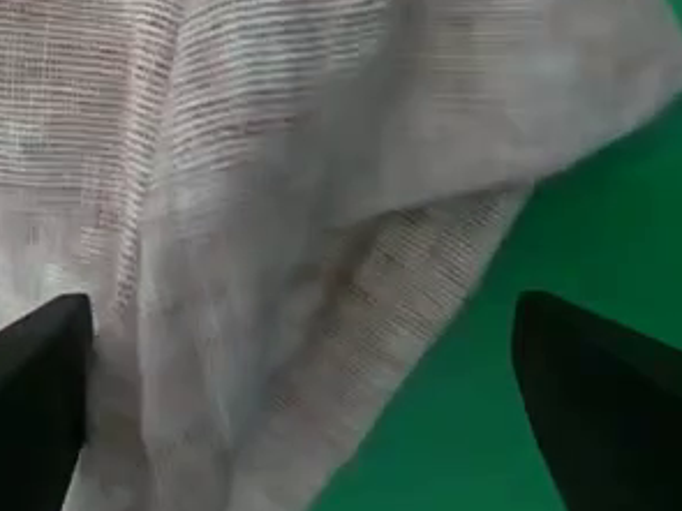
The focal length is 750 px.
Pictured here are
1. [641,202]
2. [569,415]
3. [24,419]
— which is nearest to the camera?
[24,419]

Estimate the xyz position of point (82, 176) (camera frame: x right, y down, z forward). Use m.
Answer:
(-0.040, -0.012, 0.113)

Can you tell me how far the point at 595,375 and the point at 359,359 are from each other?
41 millimetres

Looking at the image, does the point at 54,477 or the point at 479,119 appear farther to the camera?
the point at 479,119

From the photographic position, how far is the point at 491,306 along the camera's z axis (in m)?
0.144

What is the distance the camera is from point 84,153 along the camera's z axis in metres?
0.113

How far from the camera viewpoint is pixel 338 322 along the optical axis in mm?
125

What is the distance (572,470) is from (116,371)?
0.061 m

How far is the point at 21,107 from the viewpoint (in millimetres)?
111

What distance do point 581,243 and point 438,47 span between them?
0.156 ft

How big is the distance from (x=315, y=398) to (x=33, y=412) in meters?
0.057

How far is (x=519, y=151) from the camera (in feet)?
0.379

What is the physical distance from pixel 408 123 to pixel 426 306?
0.029 meters

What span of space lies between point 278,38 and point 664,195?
3.01 inches

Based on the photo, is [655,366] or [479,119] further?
[479,119]

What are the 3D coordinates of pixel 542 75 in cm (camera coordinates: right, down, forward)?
(2.9, -2.7, 11.5)

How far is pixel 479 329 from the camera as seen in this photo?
145 mm

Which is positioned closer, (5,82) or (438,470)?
(5,82)

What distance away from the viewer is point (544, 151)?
116 mm

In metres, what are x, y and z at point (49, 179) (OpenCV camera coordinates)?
(-0.046, -0.012, 0.113)

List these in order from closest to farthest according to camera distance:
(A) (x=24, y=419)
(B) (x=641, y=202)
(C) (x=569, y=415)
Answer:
(A) (x=24, y=419)
(C) (x=569, y=415)
(B) (x=641, y=202)

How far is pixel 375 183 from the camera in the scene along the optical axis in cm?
11.6

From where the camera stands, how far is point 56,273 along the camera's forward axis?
0.116 meters
